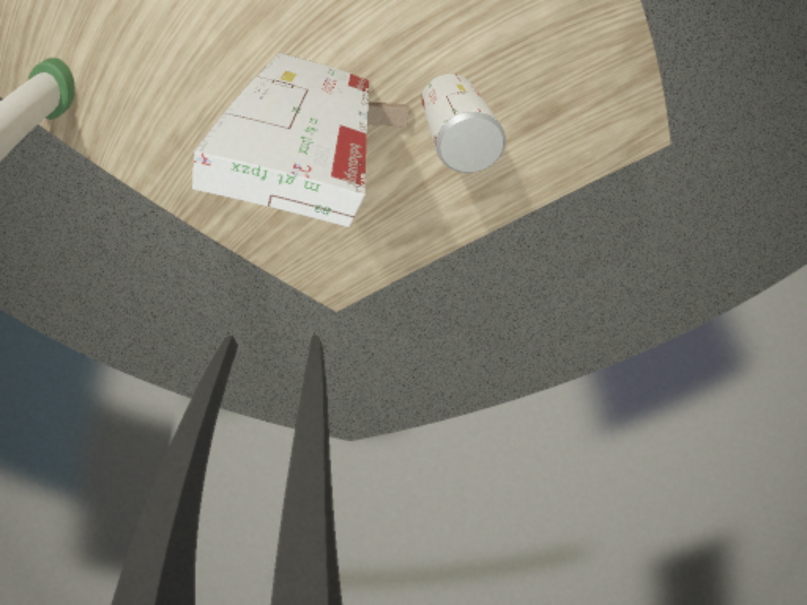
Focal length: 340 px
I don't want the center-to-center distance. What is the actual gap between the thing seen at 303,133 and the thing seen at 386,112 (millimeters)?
6

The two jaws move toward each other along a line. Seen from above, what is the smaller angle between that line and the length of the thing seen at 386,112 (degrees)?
8

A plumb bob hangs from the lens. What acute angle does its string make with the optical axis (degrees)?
56

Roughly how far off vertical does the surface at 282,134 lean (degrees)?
0

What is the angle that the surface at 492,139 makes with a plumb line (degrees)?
89

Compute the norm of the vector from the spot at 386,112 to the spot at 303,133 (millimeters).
180

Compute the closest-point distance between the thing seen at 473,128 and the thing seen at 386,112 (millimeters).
15

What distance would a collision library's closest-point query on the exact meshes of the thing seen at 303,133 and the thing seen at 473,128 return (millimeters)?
63

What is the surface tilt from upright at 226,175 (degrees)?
90

